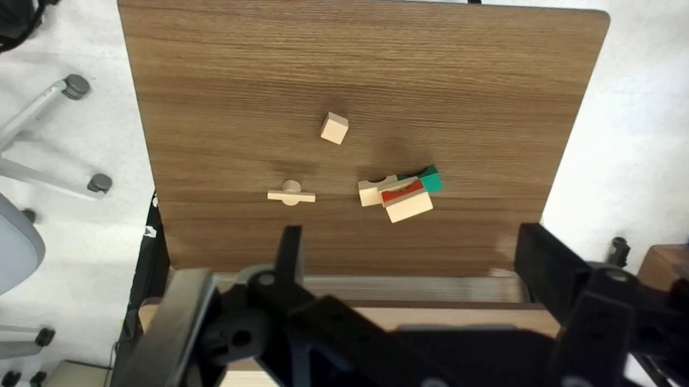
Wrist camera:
Guess how far pixel (136, 193) is from the lens.
Options: 139 cm | 34 cm | 69 cm
Answer: 139 cm
Guess how far pixel (259, 142) is from the lens.
Options: 30 cm | 58 cm
Answer: 58 cm
Guess how far pixel (476, 29) is from the lens.
Options: 92 cm | 51 cm
Answer: 51 cm
Guess how far pixel (442, 373) is from the lens.
Options: 2 cm | 7 cm | 4 cm
Answer: 7 cm
Guess how far pixel (373, 265) is from the lens.
Options: 47 cm | 70 cm
Answer: 70 cm
Guess how far pixel (591, 181) is from the lens.
Options: 289 cm | 204 cm | 409 cm | 145 cm
Answer: 145 cm
Quick one: depth of pixel (237, 322)?
Options: 22 cm | 11 cm
Answer: 11 cm
How far apart, point to point, are pixel (237, 322) and pixel (259, 142)?
Options: 49 cm | 26 cm
Answer: 49 cm
